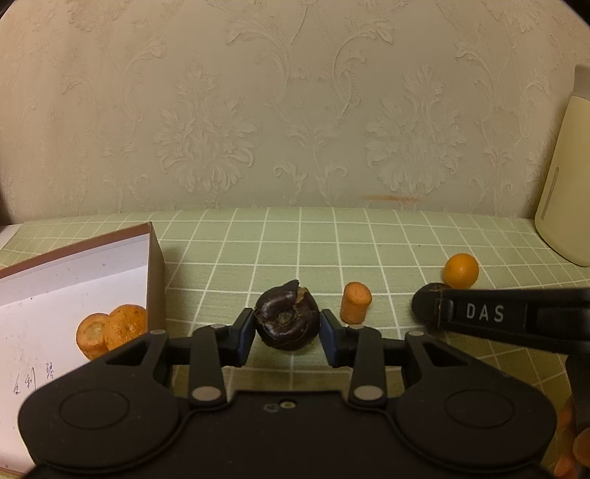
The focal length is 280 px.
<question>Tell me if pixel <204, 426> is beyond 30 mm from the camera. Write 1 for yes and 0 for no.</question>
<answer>1</answer>
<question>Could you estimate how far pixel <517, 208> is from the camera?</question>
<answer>It's about 316 mm away.</answer>
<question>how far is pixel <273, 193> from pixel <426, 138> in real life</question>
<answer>Approximately 204 mm.</answer>
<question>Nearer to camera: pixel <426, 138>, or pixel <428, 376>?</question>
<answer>Looks like pixel <428, 376>.</answer>
